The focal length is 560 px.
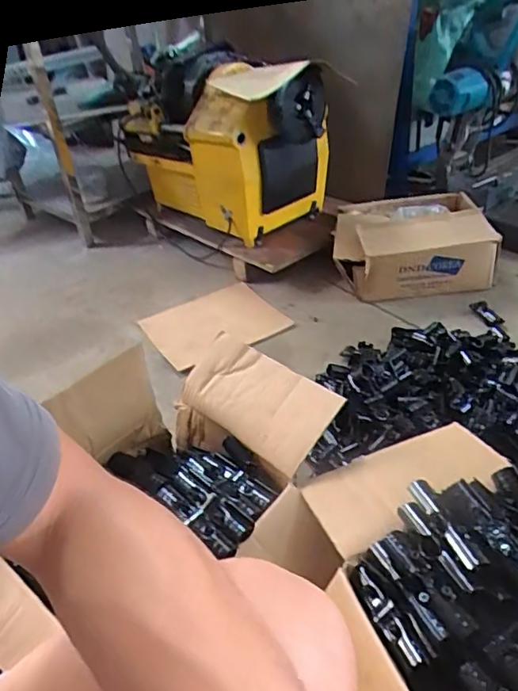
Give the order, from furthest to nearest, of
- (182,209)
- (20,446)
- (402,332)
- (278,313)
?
(182,209)
(278,313)
(402,332)
(20,446)

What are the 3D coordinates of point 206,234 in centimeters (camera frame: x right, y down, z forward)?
(-15.5, -32.4, 163.1)

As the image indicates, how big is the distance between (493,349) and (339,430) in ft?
1.163

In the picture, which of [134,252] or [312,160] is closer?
[312,160]

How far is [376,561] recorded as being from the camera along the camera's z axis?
2.090ft

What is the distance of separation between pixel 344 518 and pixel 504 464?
0.216m

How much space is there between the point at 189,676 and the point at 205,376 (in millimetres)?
693

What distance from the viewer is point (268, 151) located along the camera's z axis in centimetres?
143.8

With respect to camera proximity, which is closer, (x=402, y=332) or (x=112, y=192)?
(x=402, y=332)

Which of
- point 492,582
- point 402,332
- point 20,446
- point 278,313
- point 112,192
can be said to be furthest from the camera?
point 112,192

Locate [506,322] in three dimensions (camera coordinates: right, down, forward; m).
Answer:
(0.521, -0.049, 1.171)

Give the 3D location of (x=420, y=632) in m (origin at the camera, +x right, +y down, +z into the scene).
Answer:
(0.165, 0.294, 0.569)

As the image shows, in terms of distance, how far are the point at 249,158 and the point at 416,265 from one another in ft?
1.590

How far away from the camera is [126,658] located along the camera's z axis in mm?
239

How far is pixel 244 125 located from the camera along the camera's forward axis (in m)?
1.361

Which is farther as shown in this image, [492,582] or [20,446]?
[492,582]

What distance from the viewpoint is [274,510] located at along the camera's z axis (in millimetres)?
742

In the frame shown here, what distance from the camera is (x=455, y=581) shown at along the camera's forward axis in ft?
1.878

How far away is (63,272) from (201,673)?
1.629 metres

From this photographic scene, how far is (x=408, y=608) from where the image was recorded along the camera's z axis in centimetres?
58.8

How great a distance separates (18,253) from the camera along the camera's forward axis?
71.43 inches

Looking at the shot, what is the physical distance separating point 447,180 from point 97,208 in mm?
1154

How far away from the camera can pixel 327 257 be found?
1.453m
